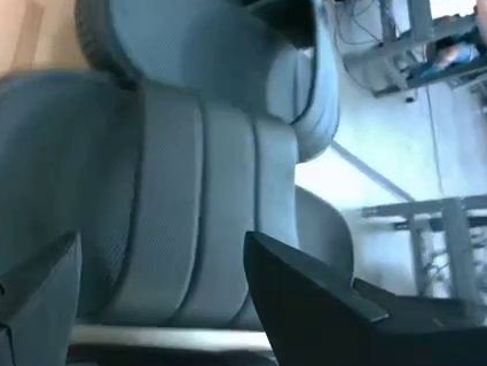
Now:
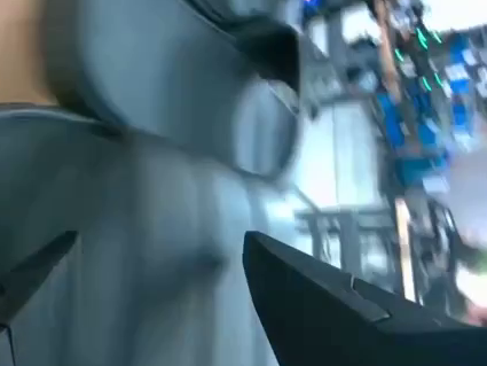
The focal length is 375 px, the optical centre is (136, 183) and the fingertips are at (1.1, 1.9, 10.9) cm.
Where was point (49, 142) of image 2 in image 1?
[81, 102]
